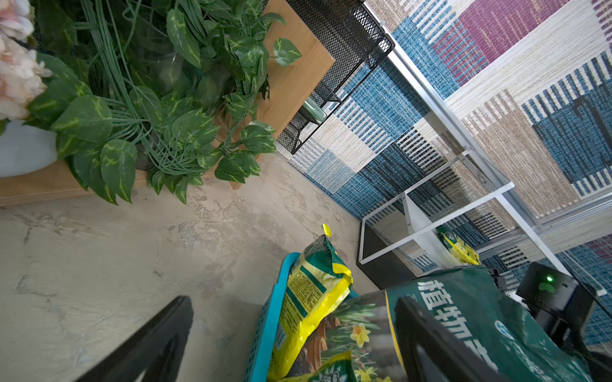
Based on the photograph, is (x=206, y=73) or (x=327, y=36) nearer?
(x=206, y=73)

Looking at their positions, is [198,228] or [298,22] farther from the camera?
[198,228]

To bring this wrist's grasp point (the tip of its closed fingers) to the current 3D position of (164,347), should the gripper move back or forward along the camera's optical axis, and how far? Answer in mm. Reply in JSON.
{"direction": "back", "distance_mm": 18}

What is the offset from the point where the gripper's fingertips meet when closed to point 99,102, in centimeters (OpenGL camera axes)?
(-14.3, 10.7, -6.0)

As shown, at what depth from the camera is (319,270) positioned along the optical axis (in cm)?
25.8

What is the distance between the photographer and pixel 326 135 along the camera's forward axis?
2.124 ft

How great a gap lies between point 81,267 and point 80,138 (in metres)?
0.175

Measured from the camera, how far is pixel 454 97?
0.547 meters

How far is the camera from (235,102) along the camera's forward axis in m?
0.251

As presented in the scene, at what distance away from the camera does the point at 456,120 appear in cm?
54.5

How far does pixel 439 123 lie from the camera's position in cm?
58.2

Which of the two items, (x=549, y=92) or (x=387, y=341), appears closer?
(x=387, y=341)

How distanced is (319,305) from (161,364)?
18.1cm

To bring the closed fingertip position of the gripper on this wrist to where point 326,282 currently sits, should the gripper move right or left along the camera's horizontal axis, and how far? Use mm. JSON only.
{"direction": "right", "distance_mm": 34}

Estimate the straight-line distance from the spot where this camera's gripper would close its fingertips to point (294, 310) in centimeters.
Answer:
17.2

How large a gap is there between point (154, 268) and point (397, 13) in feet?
2.071

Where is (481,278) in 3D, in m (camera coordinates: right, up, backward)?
(0.247, -0.116, -0.285)

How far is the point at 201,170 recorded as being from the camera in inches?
10.73

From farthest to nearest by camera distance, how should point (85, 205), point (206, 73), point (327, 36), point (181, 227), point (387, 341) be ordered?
point (327, 36), point (181, 227), point (85, 205), point (387, 341), point (206, 73)

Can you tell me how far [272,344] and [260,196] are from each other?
12.52 inches

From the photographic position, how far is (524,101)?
1.756ft

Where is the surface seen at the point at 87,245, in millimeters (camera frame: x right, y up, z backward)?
(-247, -67, -254)

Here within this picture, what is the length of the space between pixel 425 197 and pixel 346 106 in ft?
1.308

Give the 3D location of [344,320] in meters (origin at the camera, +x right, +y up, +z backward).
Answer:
(0.060, -0.155, -0.264)

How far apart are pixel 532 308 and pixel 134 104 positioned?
22.39 inches

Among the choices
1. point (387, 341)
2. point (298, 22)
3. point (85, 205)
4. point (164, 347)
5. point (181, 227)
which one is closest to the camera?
point (164, 347)

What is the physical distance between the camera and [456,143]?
1.991 feet
